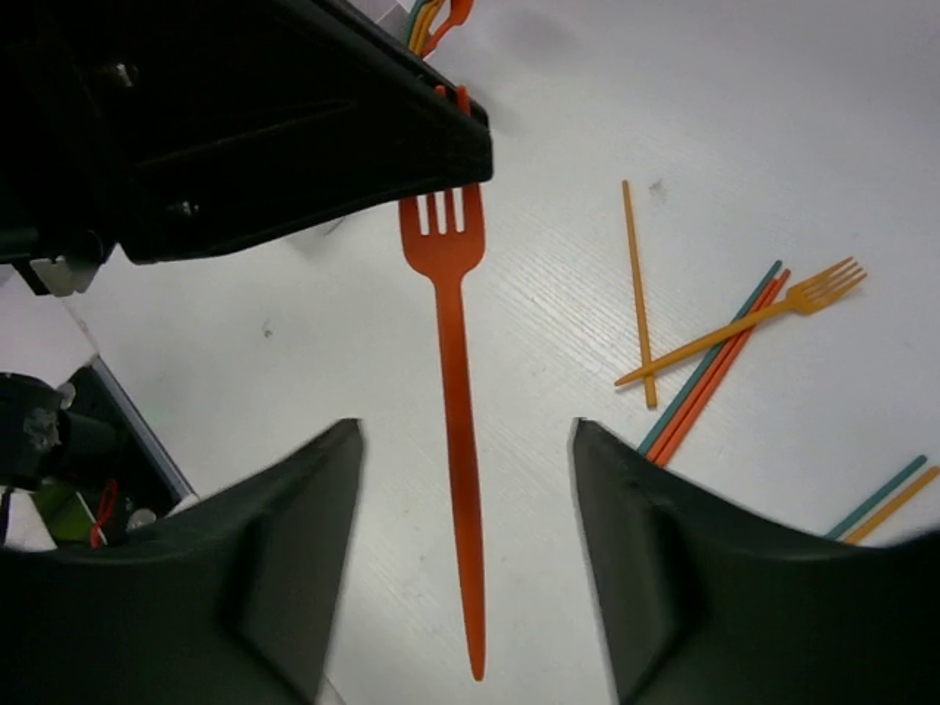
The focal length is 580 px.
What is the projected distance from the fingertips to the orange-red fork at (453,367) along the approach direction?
1.4 centimetres.
